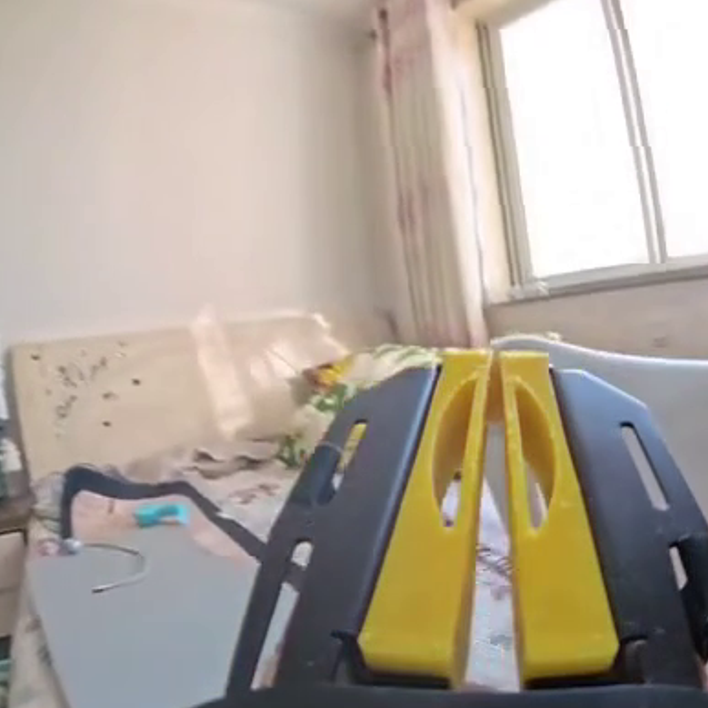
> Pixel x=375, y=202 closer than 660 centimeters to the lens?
yes
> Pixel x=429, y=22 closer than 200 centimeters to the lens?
no
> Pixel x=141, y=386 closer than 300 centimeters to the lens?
yes
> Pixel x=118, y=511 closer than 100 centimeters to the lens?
no
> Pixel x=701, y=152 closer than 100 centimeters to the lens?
no
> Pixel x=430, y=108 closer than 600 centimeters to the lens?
yes
